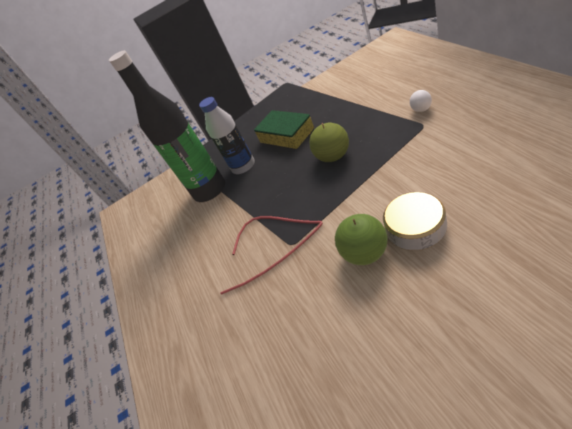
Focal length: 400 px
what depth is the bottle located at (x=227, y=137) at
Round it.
Maybe 30 inches.
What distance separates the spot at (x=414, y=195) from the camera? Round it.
I'd estimate 23 inches.
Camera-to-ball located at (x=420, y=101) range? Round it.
The ball located at (x=420, y=101) sits about 28 inches away.
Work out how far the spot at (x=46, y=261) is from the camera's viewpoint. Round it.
The depth is 98 inches.
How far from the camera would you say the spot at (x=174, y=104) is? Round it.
I'd estimate 27 inches.
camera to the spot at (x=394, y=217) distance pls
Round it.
The depth is 22 inches.
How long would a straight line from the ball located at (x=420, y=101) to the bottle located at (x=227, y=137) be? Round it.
Best guess: 14 inches.
